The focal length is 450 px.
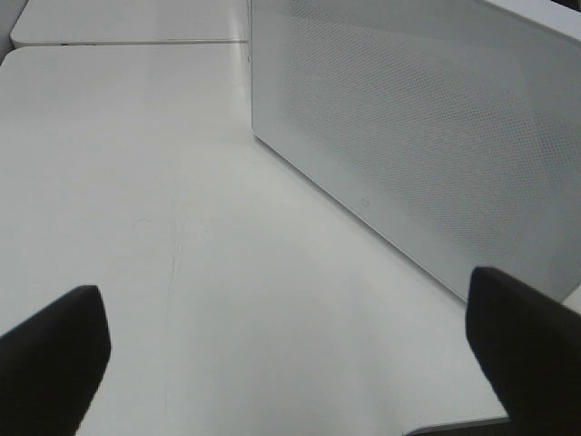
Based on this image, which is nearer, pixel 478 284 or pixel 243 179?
pixel 478 284

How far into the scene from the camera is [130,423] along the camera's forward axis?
0.334m

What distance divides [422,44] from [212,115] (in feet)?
1.105

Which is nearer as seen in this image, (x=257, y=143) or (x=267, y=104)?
(x=267, y=104)

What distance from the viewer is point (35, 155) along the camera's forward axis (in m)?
0.516

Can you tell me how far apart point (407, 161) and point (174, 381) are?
10.06 inches

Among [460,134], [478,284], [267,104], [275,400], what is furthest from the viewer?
[267,104]

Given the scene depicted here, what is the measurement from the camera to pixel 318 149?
1.496 feet

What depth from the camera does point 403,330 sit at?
1.292 feet

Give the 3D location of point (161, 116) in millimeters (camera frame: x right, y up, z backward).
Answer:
(-162, 104, -573)

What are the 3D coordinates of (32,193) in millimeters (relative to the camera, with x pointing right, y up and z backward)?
(-271, 4, -478)

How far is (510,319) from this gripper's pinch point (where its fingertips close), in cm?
5.4

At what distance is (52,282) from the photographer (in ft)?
1.343

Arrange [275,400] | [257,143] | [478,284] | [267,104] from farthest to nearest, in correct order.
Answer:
[257,143]
[267,104]
[275,400]
[478,284]

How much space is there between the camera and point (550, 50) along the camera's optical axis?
23.8 centimetres

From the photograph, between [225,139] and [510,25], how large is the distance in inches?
14.26

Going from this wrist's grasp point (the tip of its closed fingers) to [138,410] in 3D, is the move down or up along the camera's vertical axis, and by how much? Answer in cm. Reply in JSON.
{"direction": "down", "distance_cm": 12.8}

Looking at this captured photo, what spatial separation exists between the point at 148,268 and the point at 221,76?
32.4 cm

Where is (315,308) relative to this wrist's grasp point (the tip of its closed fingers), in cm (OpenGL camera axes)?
(2.4, -6.8, -28.3)

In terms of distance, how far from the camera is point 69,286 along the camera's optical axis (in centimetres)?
40.7

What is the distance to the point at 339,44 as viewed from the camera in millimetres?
357

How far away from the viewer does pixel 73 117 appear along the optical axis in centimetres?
56.4

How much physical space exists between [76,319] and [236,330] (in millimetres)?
295

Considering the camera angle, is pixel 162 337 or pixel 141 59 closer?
pixel 162 337

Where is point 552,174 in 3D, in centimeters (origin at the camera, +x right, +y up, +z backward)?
(16.0, 1.4, -27.4)

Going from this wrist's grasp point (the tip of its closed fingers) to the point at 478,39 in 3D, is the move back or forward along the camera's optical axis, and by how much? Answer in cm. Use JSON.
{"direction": "forward", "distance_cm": 14.6}

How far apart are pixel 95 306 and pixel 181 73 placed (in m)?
0.573
